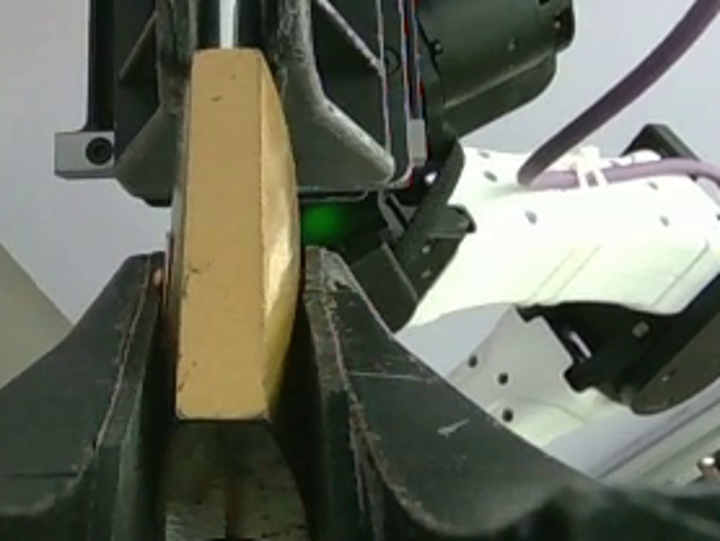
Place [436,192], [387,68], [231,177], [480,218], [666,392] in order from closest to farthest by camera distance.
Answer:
1. [231,177]
2. [387,68]
3. [436,192]
4. [480,218]
5. [666,392]

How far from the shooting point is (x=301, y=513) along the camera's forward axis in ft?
0.37

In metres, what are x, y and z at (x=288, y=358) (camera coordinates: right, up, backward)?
(-0.008, -0.009, -0.113)

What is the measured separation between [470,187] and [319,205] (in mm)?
88

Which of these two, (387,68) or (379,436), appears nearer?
(379,436)

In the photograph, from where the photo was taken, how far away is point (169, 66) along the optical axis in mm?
136

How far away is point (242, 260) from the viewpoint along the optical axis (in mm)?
103

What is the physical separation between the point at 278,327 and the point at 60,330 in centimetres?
77.2

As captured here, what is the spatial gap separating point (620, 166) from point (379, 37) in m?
0.28

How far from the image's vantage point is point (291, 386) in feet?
0.36

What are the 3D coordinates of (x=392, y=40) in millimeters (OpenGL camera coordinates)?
(7, 48, -210)

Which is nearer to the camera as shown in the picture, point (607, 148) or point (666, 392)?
point (666, 392)

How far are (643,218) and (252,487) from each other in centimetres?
36.8

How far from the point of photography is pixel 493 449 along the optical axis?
8.2 centimetres

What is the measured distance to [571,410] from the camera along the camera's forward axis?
0.55 meters

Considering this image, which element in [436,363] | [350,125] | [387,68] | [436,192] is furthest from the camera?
[436,363]

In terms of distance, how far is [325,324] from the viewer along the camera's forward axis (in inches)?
4.45

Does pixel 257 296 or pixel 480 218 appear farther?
pixel 480 218

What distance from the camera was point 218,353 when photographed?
98mm

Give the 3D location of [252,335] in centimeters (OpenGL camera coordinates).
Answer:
(-1.1, -0.6, -9.9)

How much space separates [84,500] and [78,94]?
81.9cm

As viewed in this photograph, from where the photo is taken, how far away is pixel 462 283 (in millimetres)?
396

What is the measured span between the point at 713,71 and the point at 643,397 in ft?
1.38
